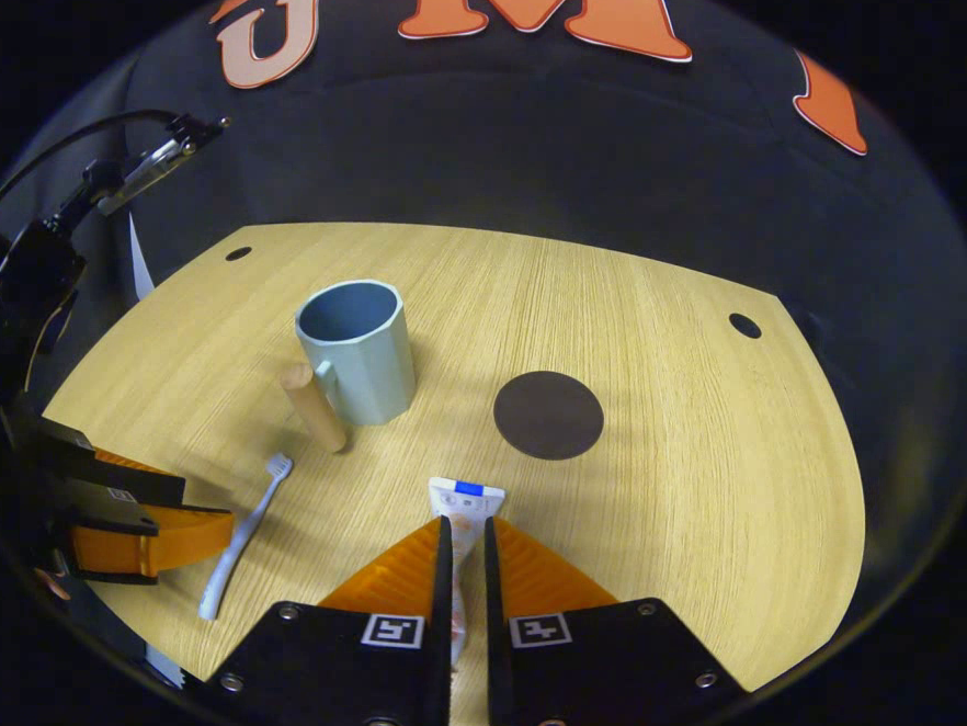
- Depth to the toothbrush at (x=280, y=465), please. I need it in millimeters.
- 227 millimeters.
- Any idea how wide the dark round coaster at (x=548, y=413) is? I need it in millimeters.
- 89 millimeters.
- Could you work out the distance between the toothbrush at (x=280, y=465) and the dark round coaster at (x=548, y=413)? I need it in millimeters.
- 210 millimeters.
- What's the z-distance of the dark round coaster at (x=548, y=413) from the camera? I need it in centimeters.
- 26.2 centimeters.
